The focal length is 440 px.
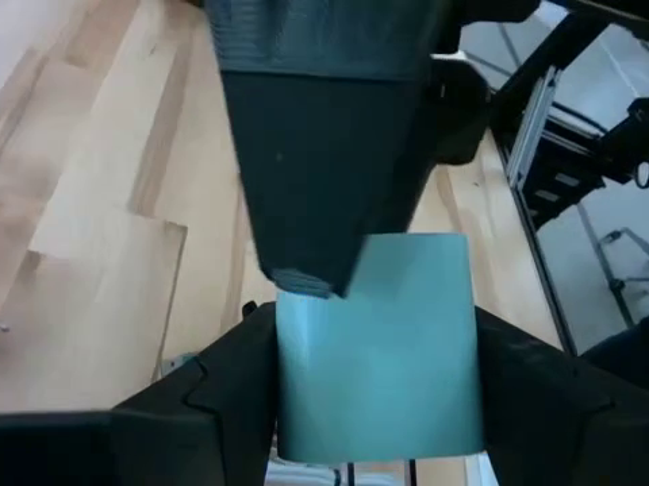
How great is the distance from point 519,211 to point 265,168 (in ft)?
1.682

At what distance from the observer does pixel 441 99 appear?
0.128 meters

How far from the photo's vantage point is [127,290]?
27.3cm

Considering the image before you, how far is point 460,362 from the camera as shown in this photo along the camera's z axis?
8.1 centimetres

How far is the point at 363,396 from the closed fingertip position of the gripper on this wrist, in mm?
32

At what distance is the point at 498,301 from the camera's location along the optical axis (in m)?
0.414

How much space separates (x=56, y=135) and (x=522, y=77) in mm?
512

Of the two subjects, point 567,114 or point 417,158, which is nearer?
point 417,158

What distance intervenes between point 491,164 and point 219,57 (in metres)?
0.540

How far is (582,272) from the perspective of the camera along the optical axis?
204.5cm

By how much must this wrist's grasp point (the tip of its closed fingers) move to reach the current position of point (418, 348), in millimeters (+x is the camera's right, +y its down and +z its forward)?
(5, -1, -29)

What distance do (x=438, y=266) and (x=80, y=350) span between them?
0.231 meters

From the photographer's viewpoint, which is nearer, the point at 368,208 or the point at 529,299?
the point at 368,208

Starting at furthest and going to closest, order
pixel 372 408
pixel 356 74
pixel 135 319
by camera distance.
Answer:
pixel 135 319
pixel 372 408
pixel 356 74

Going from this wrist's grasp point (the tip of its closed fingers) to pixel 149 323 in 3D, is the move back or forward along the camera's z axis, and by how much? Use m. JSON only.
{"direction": "forward", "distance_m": 0.159}

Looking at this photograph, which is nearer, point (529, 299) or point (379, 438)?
point (379, 438)

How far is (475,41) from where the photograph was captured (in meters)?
2.984

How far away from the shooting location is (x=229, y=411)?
0.218ft

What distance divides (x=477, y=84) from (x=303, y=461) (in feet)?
0.438

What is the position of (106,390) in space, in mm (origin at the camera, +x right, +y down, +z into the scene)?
(-119, 81, 238)

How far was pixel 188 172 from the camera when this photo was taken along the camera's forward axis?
341 millimetres

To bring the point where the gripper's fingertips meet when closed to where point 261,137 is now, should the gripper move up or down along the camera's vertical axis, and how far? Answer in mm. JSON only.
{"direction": "up", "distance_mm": 35}

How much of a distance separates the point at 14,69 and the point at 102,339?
22.2 centimetres

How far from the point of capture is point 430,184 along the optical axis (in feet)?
1.537

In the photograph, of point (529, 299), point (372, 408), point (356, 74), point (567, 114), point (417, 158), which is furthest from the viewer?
point (567, 114)

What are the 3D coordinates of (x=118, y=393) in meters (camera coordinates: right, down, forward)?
(-0.113, 0.083, 0.241)

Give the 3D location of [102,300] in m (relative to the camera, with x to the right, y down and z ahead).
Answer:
(-0.133, 0.034, 0.263)
